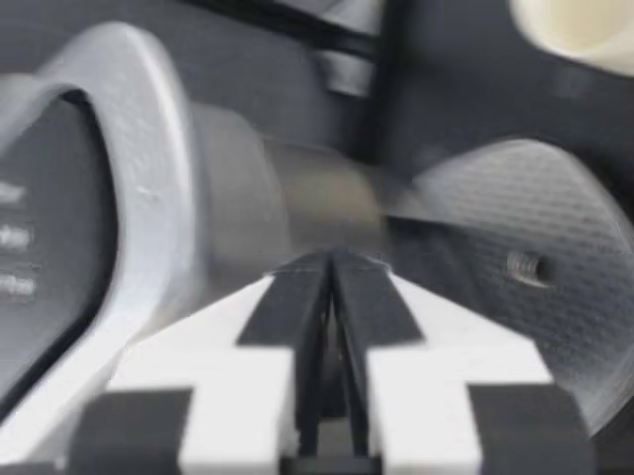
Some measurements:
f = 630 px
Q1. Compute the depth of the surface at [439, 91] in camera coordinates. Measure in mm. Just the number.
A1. 445

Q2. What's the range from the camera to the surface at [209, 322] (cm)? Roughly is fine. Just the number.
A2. 8

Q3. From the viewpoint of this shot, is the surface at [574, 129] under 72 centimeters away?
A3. yes

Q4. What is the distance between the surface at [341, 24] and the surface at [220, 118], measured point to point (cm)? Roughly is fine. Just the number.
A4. 32

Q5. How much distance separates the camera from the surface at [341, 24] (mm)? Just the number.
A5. 469

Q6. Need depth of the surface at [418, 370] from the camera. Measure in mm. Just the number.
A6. 64

